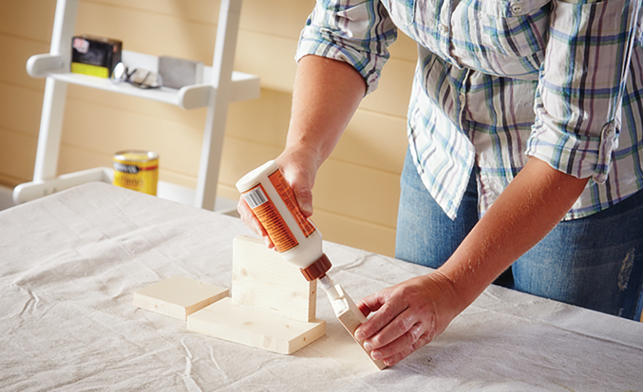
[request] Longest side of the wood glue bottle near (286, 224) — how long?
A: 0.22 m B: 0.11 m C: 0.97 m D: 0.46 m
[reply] A
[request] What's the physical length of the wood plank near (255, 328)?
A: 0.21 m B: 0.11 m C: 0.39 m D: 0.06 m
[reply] A
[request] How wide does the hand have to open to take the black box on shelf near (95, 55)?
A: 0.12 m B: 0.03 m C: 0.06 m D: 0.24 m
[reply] A
